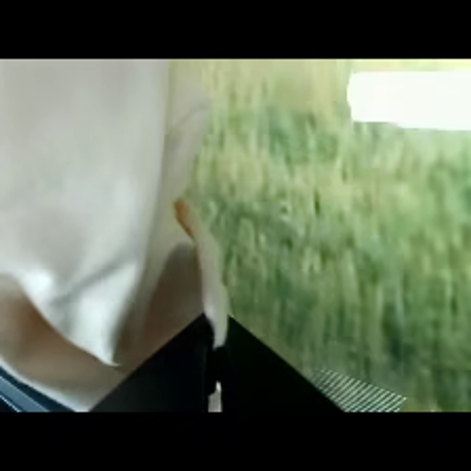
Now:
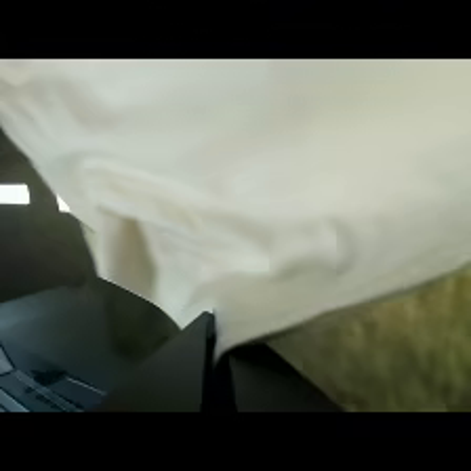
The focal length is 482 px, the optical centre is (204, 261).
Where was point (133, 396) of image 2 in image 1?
on the gripper
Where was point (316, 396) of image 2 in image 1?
on the gripper
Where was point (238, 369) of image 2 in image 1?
on the gripper
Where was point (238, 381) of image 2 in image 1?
on the gripper
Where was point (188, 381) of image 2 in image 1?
on the gripper
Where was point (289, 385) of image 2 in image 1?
on the gripper
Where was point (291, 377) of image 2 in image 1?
on the gripper
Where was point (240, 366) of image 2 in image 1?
on the gripper
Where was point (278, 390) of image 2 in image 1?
on the gripper
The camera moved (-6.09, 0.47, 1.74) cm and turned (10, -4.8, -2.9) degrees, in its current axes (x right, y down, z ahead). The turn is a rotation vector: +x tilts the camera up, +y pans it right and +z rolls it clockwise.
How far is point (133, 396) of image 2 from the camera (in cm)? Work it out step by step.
Match in image 1: it moves with the camera, so can't triangulate
Depth by eye ~ 13.0 cm
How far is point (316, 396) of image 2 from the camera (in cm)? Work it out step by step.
Match in image 1: it moves with the camera, so can't triangulate
Depth by eye ~ 12.8 cm
